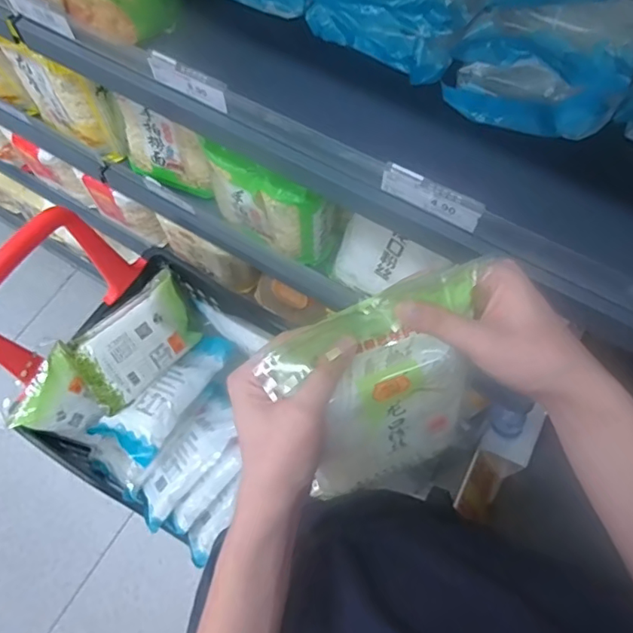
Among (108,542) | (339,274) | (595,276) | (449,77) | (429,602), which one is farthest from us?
(108,542)

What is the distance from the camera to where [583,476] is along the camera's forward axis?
0.369m

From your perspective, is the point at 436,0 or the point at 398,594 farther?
the point at 436,0

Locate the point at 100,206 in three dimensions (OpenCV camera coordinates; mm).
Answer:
(-478, -245, 1156)

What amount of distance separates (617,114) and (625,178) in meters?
0.168

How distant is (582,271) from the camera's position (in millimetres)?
510

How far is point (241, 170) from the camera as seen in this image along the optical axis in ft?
2.315

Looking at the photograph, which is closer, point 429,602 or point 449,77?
point 429,602

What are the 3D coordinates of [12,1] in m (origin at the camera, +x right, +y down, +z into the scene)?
(-0.364, -0.377, 0.615)

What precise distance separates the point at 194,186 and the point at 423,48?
1.496ft

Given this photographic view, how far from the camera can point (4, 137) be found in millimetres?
1152

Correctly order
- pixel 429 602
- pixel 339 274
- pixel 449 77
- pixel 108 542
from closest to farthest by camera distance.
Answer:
pixel 429 602 < pixel 449 77 < pixel 339 274 < pixel 108 542

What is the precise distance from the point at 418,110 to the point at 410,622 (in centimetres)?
51.8

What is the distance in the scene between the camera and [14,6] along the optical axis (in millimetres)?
621

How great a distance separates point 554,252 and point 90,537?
4.712ft

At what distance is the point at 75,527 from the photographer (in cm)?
146.8

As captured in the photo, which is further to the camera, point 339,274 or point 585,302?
point 339,274

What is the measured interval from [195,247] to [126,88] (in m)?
0.488

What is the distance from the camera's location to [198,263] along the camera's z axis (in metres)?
1.139

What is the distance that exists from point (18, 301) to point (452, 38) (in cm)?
153.5

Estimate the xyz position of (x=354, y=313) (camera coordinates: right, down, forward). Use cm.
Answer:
(2.6, -0.2, 36.1)

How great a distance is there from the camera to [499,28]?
0.536 metres

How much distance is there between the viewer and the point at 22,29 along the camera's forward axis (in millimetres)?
637
